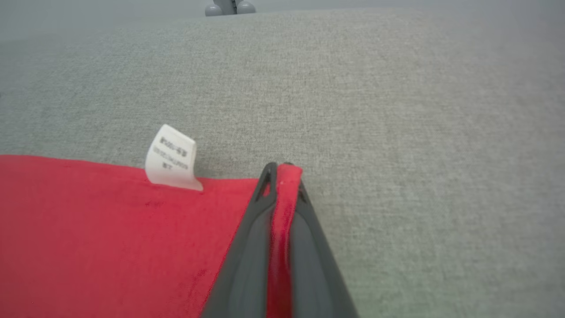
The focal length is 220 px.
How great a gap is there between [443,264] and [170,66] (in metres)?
0.200

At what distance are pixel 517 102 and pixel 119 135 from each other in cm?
24.3

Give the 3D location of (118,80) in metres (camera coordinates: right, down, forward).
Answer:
(-0.120, -0.056, 0.155)

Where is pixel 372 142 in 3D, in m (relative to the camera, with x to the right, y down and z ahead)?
(0.049, -0.007, 0.114)

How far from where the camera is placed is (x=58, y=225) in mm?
97

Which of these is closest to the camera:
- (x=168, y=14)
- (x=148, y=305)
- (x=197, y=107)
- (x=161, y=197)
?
(x=148, y=305)

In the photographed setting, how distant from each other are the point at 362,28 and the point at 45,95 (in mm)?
252

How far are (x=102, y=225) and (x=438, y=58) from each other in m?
0.224

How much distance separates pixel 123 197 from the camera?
10.2cm

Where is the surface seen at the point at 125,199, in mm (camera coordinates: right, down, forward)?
(-75, 21, 102)

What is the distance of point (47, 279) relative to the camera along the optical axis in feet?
0.281

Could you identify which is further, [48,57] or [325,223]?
[48,57]

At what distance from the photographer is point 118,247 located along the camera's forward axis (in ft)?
0.299

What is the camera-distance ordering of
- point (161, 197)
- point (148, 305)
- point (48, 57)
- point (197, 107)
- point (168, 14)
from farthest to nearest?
point (168, 14), point (48, 57), point (197, 107), point (161, 197), point (148, 305)

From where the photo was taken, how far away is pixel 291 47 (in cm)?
16.2

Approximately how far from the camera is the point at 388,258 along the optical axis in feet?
0.287

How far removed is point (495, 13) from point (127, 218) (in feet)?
1.049

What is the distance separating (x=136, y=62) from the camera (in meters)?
0.165

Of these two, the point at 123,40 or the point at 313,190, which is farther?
the point at 123,40

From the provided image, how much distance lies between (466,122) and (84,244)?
0.204 m

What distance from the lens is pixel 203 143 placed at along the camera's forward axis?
12.0 cm

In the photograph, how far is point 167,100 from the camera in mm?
139
